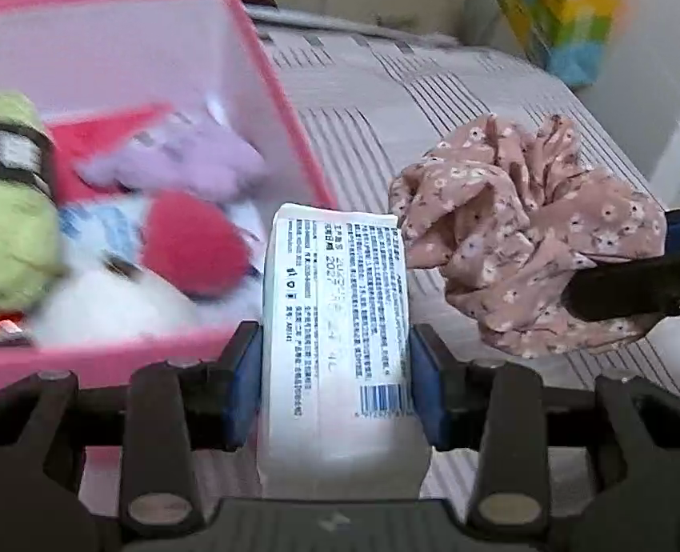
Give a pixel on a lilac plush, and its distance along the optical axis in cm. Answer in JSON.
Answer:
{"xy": [185, 164], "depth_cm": 34.5}

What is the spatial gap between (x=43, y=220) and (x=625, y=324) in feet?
0.884

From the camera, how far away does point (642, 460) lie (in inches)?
2.74

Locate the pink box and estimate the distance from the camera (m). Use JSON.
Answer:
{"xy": [61, 356], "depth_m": 0.184}

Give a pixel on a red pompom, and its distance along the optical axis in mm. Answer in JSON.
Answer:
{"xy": [197, 252], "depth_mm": 304}

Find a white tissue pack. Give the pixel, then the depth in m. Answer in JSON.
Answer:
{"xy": [337, 336], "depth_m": 0.157}

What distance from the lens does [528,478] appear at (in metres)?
0.070

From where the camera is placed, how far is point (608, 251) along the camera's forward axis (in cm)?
17.0

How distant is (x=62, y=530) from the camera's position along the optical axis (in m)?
0.055

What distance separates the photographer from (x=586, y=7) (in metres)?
0.790

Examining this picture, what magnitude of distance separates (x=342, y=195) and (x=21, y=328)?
0.801 ft

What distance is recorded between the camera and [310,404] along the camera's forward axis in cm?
14.7

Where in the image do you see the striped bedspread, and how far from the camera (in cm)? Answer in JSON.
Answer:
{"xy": [453, 96], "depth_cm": 55.2}

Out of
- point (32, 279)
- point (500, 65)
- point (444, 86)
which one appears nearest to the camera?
point (32, 279)

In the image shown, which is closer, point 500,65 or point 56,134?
point 56,134

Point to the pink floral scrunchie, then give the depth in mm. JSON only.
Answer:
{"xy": [525, 228], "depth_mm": 177}

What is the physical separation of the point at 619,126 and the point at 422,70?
49.4 centimetres

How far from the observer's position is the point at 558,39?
2.763 ft

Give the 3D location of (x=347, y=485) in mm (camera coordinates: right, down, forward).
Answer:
(2, 53, 145)

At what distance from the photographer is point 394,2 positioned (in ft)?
3.948

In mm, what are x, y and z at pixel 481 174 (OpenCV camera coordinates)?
(43, -30, 177)

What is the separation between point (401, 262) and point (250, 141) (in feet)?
0.779

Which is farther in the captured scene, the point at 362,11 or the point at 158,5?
the point at 362,11
